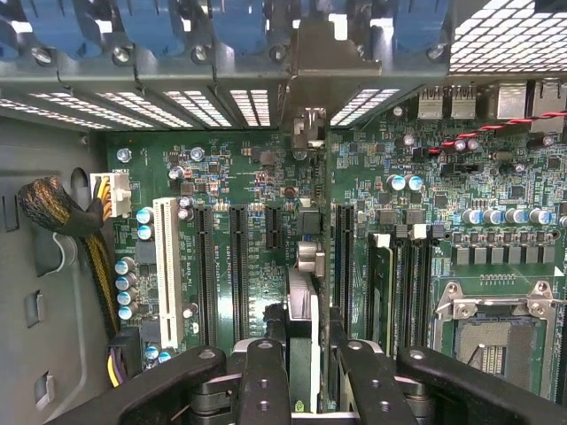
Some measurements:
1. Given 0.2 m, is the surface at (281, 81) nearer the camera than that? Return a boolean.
true
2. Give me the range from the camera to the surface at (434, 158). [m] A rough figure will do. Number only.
0.20
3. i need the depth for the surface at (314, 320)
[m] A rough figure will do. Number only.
0.13
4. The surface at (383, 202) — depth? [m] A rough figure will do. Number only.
0.20
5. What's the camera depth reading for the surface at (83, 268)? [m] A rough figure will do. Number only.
0.19
